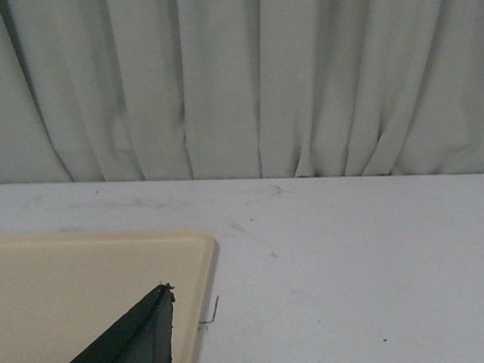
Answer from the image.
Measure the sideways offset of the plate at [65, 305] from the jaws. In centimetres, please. left: 24.7
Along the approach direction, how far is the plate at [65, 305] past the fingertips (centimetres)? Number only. 25.3
